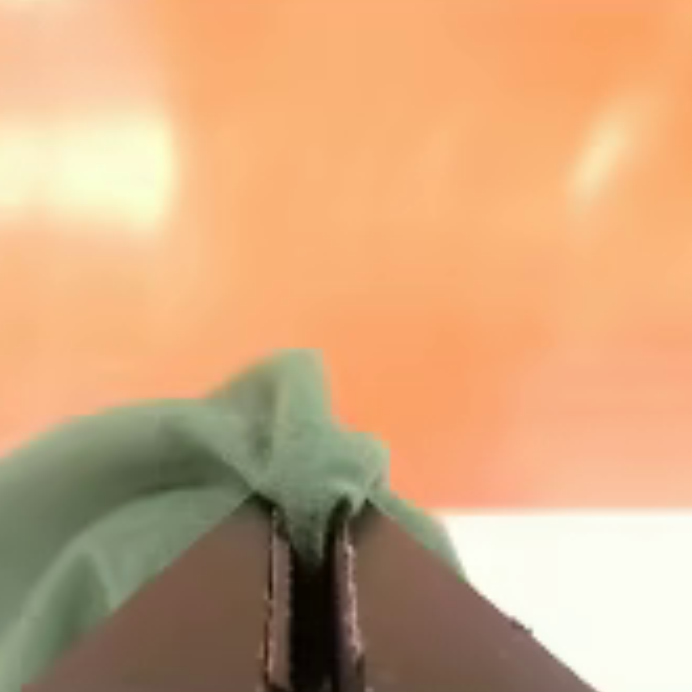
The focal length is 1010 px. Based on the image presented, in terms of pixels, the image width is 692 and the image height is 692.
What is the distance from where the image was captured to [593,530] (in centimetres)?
63.1

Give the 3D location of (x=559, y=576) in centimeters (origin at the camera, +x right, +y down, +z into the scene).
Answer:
(13.0, 14.1, 61.6)

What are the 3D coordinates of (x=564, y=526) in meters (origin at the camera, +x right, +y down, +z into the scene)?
(0.137, 0.113, 0.633)

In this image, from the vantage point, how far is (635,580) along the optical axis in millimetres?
614

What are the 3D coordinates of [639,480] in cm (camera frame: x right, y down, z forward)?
(18.7, 8.6, 64.3)

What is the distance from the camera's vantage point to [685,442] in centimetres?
62.0

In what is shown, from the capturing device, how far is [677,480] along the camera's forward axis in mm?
647

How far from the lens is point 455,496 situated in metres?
0.639

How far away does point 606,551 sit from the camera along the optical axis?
623 mm

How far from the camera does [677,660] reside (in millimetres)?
590

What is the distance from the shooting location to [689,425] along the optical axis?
61.2 cm

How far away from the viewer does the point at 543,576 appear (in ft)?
2.020
